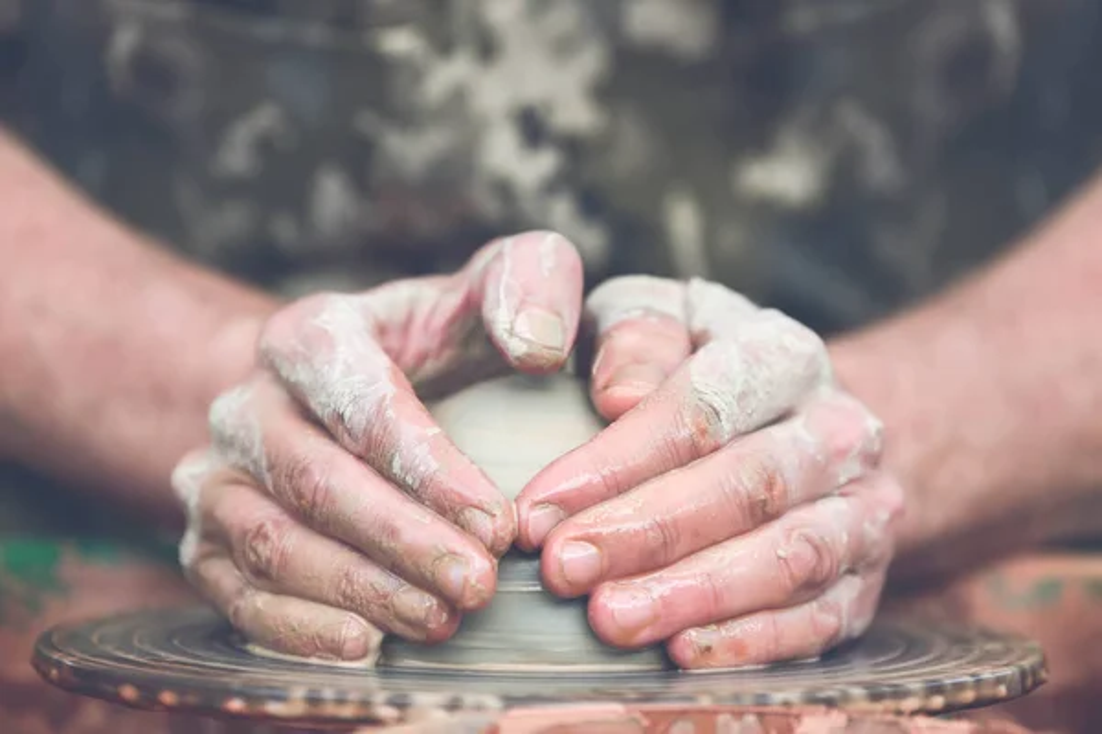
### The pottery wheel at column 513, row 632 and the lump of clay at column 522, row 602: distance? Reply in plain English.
Straight-line distance, the pottery wheel at column 513, row 632 to the lump of clay at column 522, row 602: 0.3 inches.

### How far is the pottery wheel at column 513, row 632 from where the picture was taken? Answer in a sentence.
Looking through the camera, the pottery wheel at column 513, row 632 is about 23.9 inches away.

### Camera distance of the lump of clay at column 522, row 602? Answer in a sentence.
Measured from the camera, the lump of clay at column 522, row 602 is 23.9 inches away.

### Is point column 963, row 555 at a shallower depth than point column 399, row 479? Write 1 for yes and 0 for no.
0

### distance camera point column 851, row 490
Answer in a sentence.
In camera coordinates, point column 851, row 490 has a depth of 26.2 inches.

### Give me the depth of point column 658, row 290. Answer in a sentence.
The distance between the lens and point column 658, row 290 is 27.1 inches.

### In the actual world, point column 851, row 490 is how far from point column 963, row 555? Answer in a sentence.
Going straight from point column 851, row 490 to point column 963, row 555 covers 8.6 inches.

